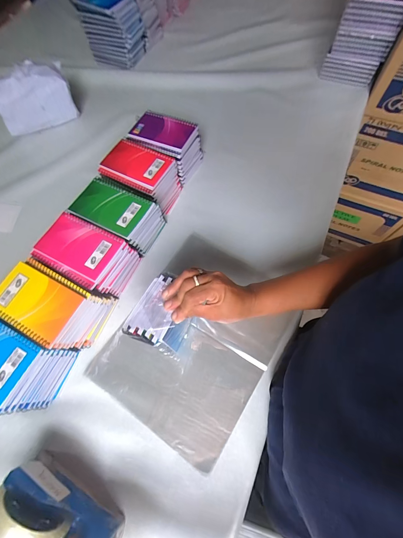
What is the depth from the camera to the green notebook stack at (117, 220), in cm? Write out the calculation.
Edge pixels: (83, 190), (158, 235)
Physical size across the line of sight ~ 16.9 cm
Size in pixels = sqrt((158 - 83)**2 + (235 - 190)**2) = 87 px
Focal length ~ 260 px
Depth = focal length * physical size / size in pixels = 260 * 16.9 / 87 = 50.5 cm
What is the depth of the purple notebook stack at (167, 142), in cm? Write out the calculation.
Edge pixels: (143, 114), (200, 163)
Physical size across the line of sight ~ 17.2 cm
Size in pixels = sqrt((200 - 143)**2 + (163 - 114)**2) = 75 px
Depth = focal length * physical size / size in pixels = 260 * 17.2 / 75 = 59.6 cm
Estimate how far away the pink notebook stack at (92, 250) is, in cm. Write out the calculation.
Edge pixels: (46, 231), (130, 280)
Physical size across the line of sight ~ 17.7 cm
Size in pixels = sqrt((130 - 46)**2 + (280 - 231)**2) = 97 px
Depth = focal length * physical size / size in pixels = 260 * 17.7 / 97 = 47.4 cm
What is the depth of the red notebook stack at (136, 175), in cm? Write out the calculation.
Edge pixels: (110, 150), (179, 195)
Physical size across the line of sight ~ 17.4 cm
Size in pixels = sqrt((179 - 110)**2 + (195 - 150)**2) = 82 px
Depth = focal length * physical size / size in pixels = 260 * 17.4 / 82 = 55.2 cm
